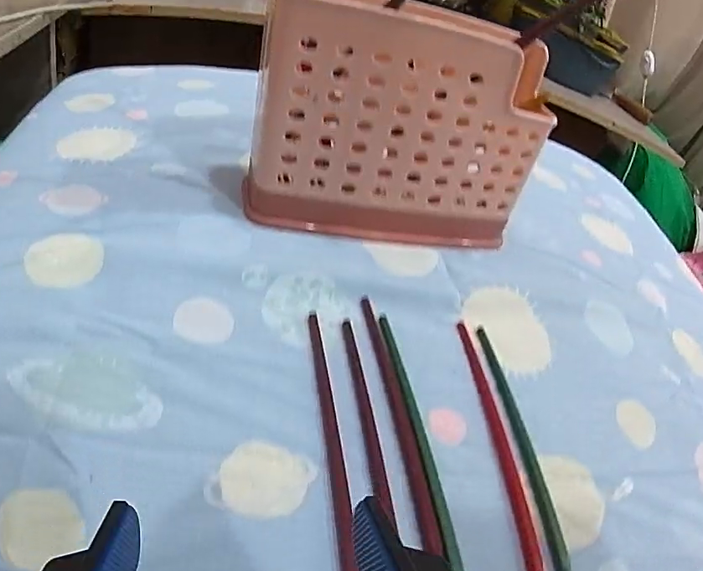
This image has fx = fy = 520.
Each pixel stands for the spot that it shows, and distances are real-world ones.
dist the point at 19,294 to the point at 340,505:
18.8 cm
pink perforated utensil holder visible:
yes
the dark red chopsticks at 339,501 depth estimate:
19.0 cm
